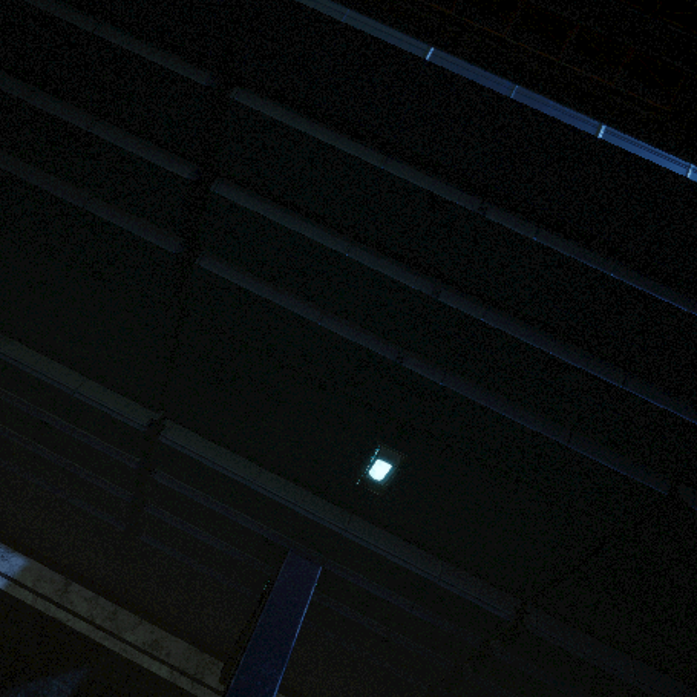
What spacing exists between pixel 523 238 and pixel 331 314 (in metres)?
2.21

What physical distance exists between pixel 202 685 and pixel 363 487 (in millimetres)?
6774

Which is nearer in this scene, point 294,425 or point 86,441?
point 294,425

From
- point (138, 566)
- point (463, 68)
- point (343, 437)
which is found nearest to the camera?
point (463, 68)

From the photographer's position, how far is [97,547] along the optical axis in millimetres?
10222

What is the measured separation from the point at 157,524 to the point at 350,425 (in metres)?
4.47

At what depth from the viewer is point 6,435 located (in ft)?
28.3

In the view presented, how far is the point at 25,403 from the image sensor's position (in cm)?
805

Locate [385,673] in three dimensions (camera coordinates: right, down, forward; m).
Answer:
(0.65, 5.64, 9.07)

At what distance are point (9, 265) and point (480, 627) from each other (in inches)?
333

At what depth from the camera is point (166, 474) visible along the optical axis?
8011 mm

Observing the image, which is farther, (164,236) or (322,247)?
(164,236)

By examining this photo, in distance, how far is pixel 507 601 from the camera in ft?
24.3

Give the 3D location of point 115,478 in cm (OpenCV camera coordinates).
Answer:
(-384, 211, 830)

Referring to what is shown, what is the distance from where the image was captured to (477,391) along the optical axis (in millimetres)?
5432

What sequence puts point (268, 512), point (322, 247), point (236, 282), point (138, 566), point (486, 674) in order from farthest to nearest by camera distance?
point (138, 566)
point (486, 674)
point (268, 512)
point (236, 282)
point (322, 247)

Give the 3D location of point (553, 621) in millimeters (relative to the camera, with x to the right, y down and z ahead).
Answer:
(2982, 3912, 7430)

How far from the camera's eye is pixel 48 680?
9.72m

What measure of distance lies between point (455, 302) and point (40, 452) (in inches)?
303

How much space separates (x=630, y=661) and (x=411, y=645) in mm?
3213

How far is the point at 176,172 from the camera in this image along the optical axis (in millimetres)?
4952

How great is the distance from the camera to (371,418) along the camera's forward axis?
6280mm

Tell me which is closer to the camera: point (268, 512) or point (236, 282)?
point (236, 282)
